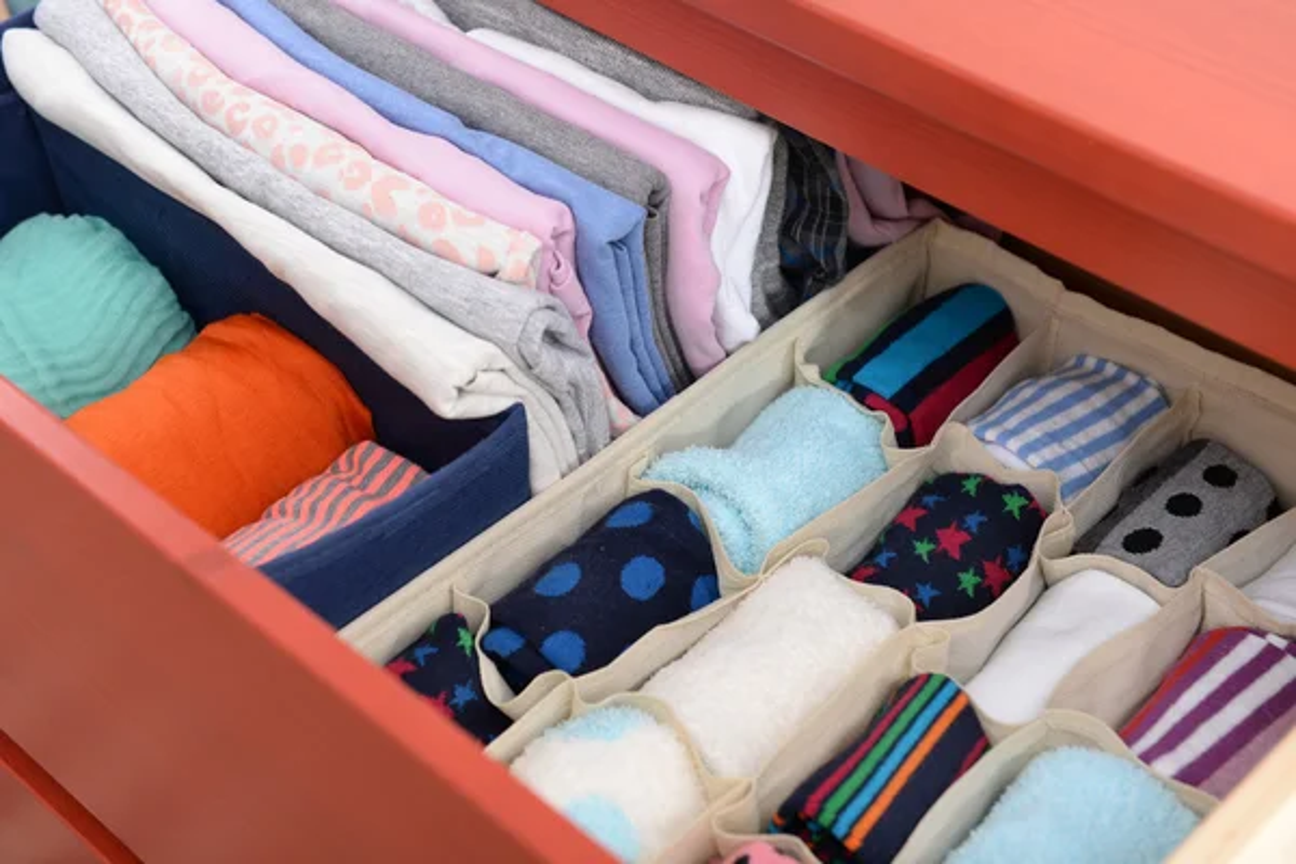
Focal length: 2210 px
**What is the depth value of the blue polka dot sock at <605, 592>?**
about 854 mm

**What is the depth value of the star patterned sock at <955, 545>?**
about 887 mm

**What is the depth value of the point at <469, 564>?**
about 847 mm

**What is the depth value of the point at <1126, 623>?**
about 855 mm

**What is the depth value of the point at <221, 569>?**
about 663 mm

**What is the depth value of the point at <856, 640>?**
about 838 mm

